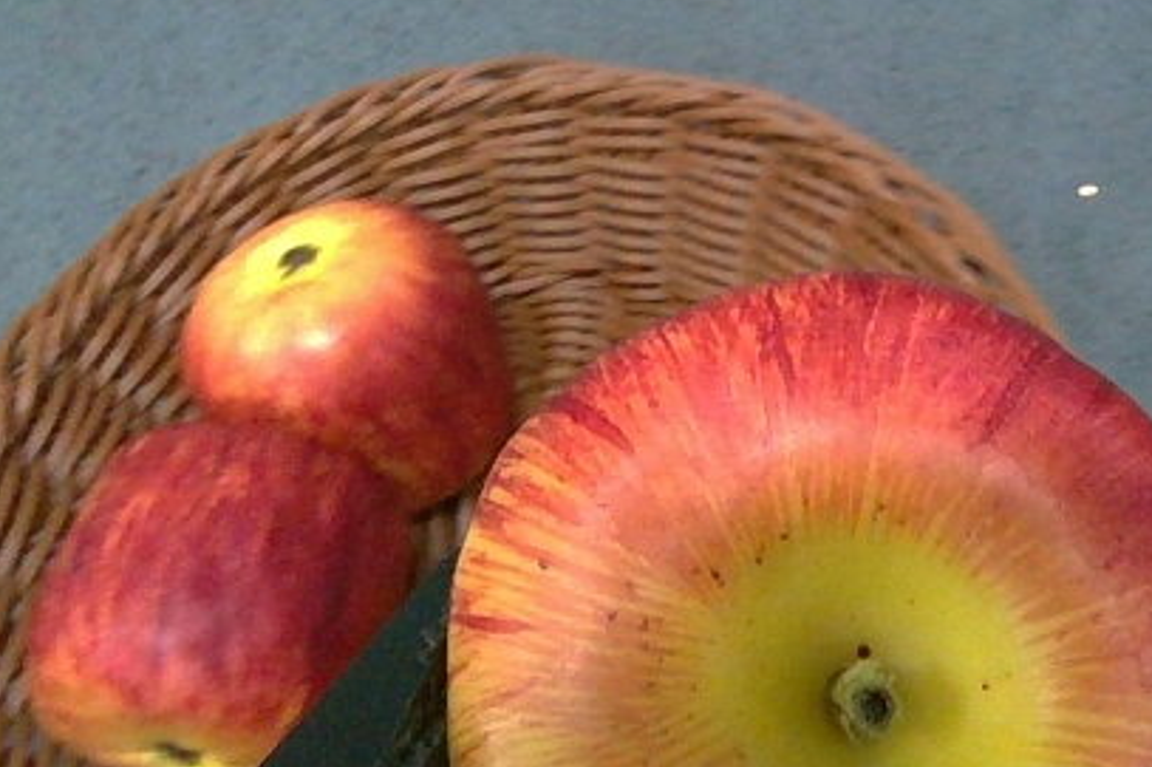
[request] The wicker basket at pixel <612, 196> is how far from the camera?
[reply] 30.7 cm.
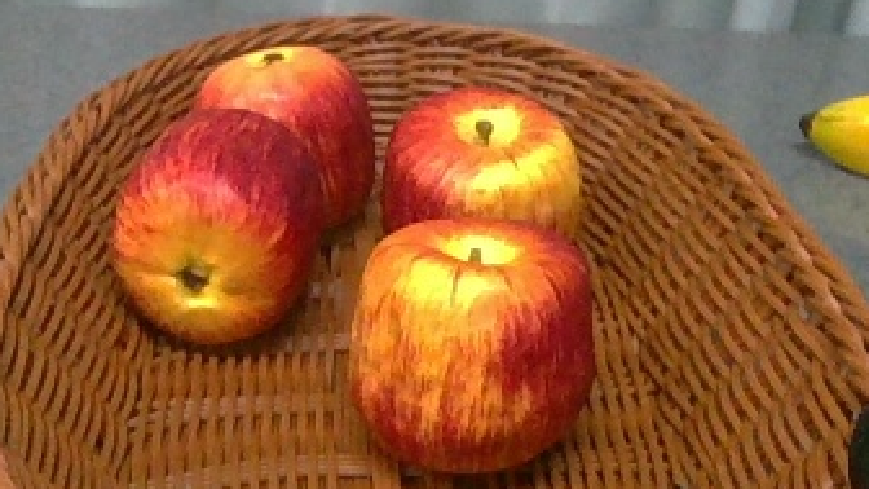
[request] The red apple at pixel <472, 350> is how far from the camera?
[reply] 25.6 cm.
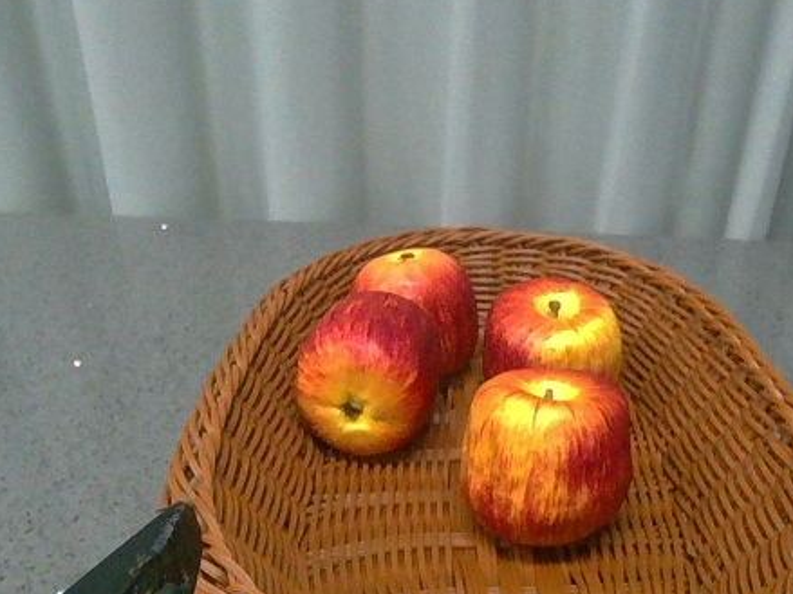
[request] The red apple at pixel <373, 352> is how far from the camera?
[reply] 30.9 cm.
